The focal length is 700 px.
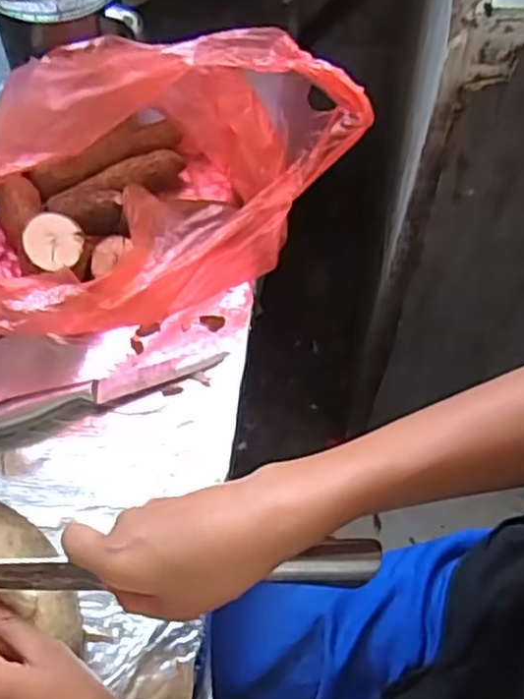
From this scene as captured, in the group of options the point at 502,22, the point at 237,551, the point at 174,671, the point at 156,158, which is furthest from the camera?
the point at 156,158

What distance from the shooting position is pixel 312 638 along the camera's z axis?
500 millimetres

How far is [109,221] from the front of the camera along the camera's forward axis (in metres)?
0.64

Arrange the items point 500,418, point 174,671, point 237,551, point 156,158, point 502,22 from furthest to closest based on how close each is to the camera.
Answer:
point 156,158
point 502,22
point 174,671
point 500,418
point 237,551

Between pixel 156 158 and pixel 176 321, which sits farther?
pixel 156 158

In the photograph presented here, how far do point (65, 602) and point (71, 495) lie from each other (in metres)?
0.09

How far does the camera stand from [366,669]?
491 mm

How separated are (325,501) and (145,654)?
188 mm

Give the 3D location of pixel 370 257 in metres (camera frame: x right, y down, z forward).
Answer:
(0.198, -0.167, 1.322)

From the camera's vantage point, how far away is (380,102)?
1.14m

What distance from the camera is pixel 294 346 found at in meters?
1.28

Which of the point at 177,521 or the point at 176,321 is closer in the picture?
the point at 177,521

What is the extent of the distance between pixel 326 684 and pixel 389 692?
0.04 meters

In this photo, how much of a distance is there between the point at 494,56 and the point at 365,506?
1.343 feet

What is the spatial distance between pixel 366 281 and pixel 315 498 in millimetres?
1020

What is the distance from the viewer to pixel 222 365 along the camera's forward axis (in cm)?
57.6

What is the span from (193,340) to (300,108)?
0.21 meters

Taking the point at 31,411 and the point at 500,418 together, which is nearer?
the point at 500,418

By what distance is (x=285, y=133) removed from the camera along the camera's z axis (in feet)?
2.04

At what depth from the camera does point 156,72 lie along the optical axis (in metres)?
0.56

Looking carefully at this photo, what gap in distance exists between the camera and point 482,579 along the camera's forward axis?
491mm

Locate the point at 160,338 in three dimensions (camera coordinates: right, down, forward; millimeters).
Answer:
(-86, -8, 592)

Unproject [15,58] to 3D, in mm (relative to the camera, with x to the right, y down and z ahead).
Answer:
(-244, -284, 713)
